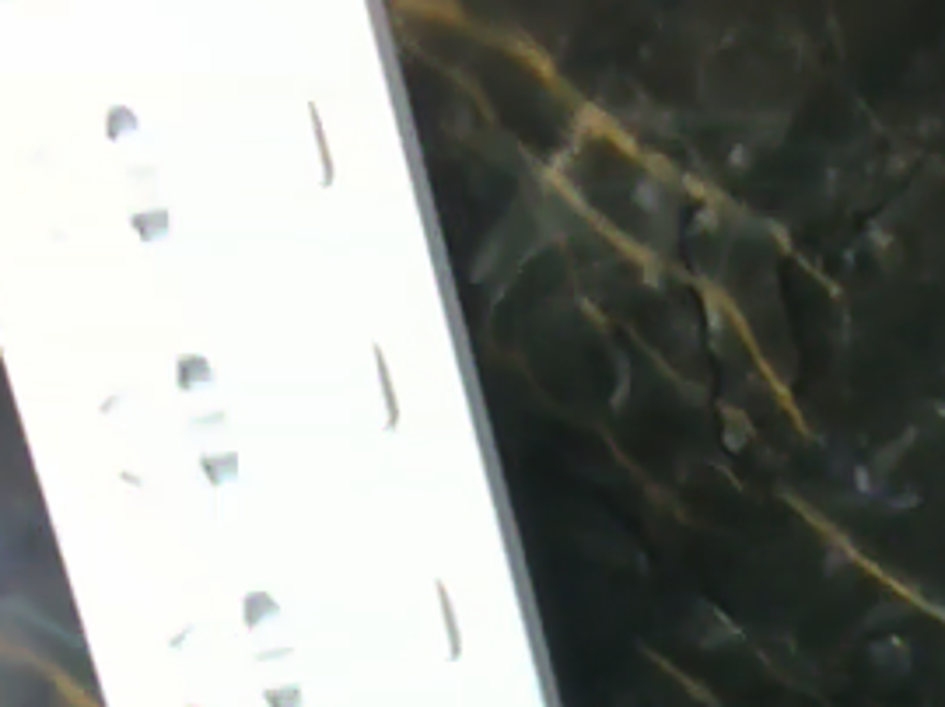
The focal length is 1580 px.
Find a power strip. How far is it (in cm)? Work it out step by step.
Location: (162, 85)
Endpoints: (36, 468), (470, 357)
Span in the image = √((470 − 36)² + (468 − 357)²) = 448 px
Actual span ≈ 7.6 cm
Depth = focal length × actual span ÷ span in the image = 1580 × 7.6 ÷ 448 = 26.8 cm
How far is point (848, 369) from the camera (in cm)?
30.4
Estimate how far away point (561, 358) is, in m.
0.301
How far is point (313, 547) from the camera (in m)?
0.274
